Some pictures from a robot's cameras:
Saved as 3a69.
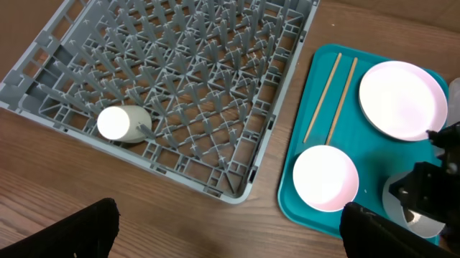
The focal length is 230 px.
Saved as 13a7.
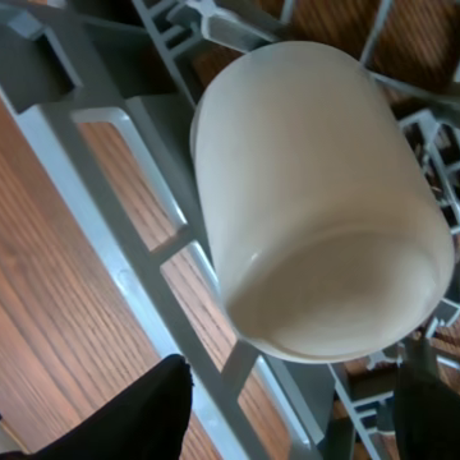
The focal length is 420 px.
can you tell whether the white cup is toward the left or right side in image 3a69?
left

